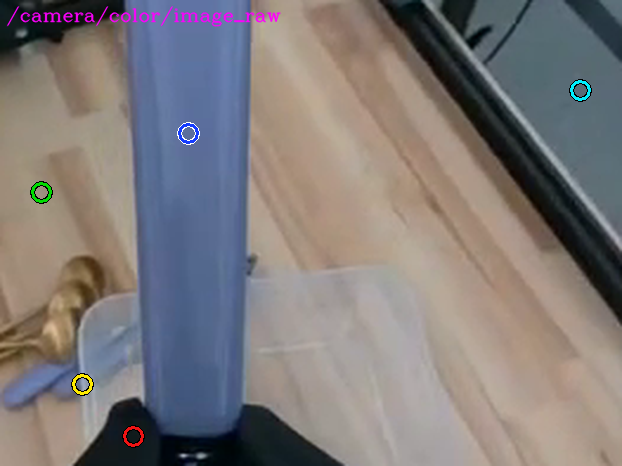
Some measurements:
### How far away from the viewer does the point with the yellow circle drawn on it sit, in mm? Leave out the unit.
493

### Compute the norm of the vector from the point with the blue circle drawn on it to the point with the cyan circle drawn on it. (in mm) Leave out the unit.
1986

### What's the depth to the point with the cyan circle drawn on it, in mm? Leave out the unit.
1955

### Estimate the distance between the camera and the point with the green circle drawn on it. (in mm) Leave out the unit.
582

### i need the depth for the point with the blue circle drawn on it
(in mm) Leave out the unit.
88

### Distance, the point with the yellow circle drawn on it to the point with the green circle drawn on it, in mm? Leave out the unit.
172

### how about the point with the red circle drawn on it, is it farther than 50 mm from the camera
yes

